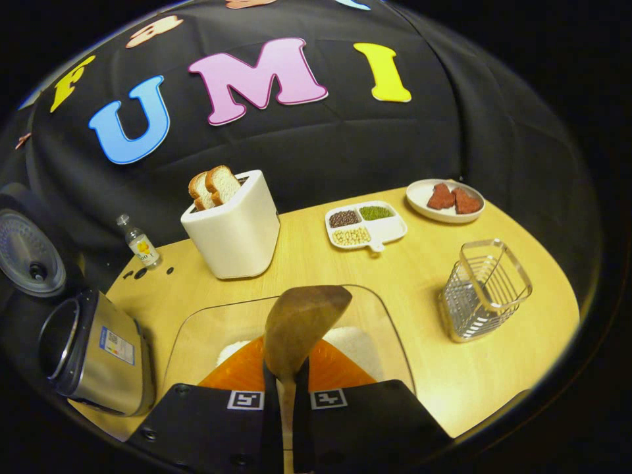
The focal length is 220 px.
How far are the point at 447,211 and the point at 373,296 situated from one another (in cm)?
30.3

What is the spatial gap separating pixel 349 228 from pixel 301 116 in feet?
1.280

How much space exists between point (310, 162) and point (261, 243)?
1.203 ft

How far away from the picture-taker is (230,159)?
53.6 cm

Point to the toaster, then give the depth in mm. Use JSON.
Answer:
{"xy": [234, 227], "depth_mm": 312}

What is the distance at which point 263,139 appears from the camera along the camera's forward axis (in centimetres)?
52.8

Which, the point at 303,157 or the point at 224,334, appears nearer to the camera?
the point at 224,334

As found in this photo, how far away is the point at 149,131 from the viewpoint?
0.397 m

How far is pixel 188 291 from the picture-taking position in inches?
14.54

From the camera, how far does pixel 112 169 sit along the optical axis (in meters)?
0.410

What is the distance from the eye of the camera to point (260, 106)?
46.6cm

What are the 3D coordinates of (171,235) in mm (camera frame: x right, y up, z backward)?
(-499, 10, -611)

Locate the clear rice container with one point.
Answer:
(389, 322)

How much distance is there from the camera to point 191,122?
435mm

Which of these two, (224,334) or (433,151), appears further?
(433,151)

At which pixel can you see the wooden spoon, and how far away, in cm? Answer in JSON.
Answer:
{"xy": [299, 326], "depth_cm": 7.9}

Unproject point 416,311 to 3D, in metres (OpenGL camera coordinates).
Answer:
(0.142, -0.113, -0.251)

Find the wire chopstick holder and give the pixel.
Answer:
(484,289)

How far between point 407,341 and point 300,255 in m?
0.265

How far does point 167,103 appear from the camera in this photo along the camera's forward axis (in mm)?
369

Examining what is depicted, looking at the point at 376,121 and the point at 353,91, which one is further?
the point at 376,121
